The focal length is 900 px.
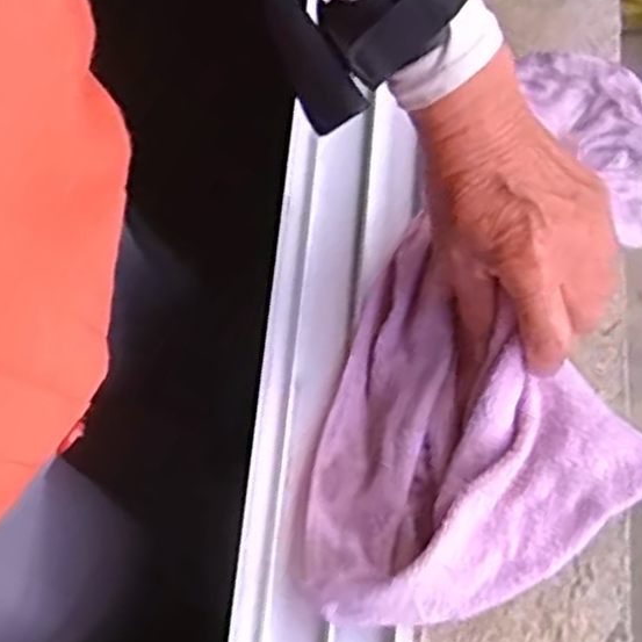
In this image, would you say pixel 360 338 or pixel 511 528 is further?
pixel 360 338

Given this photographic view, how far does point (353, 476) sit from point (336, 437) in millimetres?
23

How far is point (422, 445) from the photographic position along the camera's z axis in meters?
0.459

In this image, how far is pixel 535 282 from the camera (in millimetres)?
412

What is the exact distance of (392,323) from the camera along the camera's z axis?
0.498 metres

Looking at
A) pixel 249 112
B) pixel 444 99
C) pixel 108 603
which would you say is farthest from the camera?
pixel 108 603

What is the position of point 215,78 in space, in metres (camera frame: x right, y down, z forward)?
(-0.068, -0.156, 0.577)

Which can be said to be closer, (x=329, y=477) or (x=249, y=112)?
(x=329, y=477)

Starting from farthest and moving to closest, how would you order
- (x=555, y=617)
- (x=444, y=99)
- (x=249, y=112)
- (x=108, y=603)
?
(x=108, y=603) > (x=249, y=112) > (x=555, y=617) > (x=444, y=99)

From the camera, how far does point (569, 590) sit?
468mm

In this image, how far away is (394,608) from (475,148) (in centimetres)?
21.7

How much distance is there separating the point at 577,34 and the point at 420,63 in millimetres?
232

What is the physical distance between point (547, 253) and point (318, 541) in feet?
0.596

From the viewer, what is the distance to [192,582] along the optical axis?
26.58 inches

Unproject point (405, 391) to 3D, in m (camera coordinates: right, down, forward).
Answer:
(0.045, 0.037, 0.477)

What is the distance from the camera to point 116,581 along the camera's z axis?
2.149ft

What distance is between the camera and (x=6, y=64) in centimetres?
19.9

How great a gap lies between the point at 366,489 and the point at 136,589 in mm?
284

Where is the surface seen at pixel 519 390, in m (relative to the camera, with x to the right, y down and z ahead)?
(0.097, 0.034, 0.441)

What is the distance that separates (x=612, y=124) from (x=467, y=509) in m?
0.273

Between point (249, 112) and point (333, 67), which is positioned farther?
point (249, 112)

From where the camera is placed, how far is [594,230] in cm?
43.2

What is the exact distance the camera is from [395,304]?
19.74 inches
